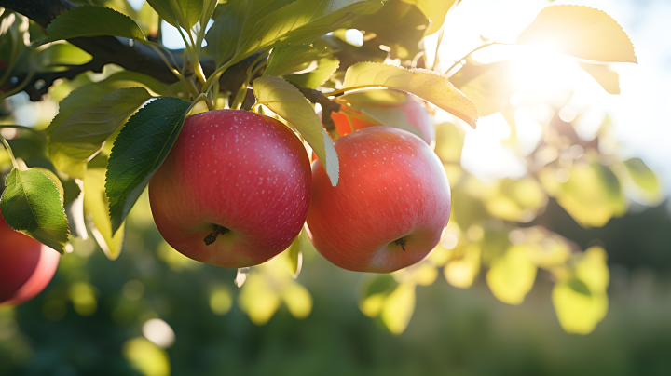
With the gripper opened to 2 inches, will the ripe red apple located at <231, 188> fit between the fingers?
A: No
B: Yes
A
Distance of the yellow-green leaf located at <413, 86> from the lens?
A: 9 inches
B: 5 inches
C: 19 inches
A
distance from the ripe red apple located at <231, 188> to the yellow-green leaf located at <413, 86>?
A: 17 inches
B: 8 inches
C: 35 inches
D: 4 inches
D
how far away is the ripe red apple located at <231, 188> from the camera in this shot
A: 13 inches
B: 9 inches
B
